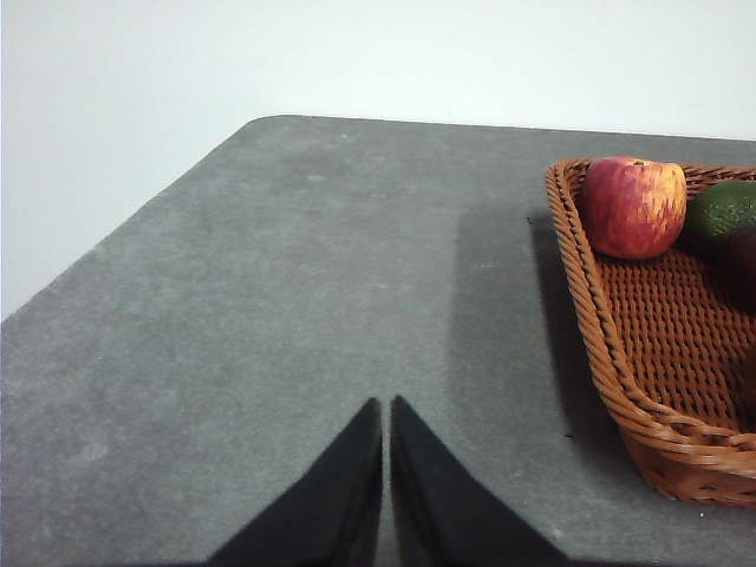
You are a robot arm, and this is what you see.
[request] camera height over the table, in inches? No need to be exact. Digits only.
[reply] 8
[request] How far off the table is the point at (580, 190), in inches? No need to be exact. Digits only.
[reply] 2
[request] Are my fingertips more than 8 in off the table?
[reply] no
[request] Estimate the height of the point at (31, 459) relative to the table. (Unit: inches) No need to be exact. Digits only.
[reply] 0
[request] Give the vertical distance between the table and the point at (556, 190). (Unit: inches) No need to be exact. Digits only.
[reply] 2
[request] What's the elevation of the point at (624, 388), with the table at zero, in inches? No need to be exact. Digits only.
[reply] 2
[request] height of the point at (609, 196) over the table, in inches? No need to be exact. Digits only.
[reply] 2
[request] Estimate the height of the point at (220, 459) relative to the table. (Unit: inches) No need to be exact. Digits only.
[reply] 0
